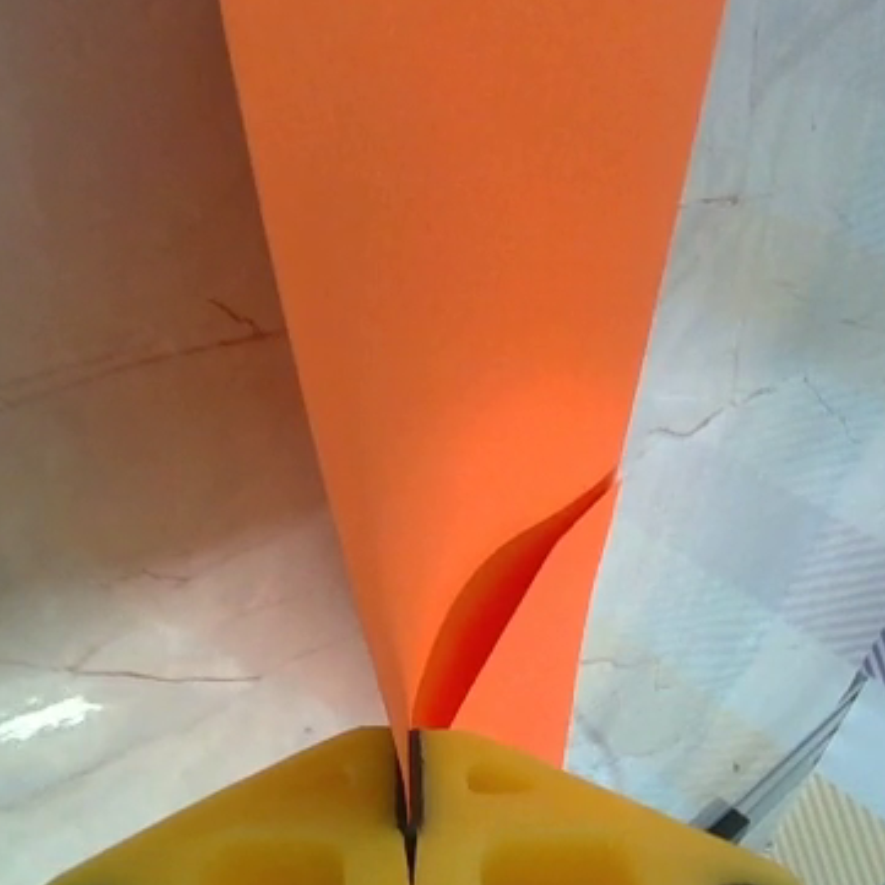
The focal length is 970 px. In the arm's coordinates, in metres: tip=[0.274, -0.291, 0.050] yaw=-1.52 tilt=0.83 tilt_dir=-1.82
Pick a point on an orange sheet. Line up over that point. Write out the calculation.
Orange sheet: at (474, 13)
Where the gripper would land: (208, 608)
Offset right in the image ≈ 0.040 m
Offset up in the image ≈ 0.058 m
Image right, in the arm's axes = (cos(yaw), sin(yaw)) = (cos(-1.52), sin(-1.52)) = (0.051, -0.999)
Image up, in the arm's axes = (-sin(yaw), cos(yaw)) = (0.999, 0.051)
Move = offset right × image right + offset up × image up = 0.040 × (0.051, -0.999) + 0.058 × (0.999, 0.051) = (0.060, -0.037) m
Goal = tip + move = (0.274, -0.291) + (0.060, -0.037) = (0.334, -0.328) m
Length of the move = √(0.060² + (-0.037)²) = 0.070 m
Lined up to begin with (within 0.02 m)? 0.070 ≥ 0.02, so no
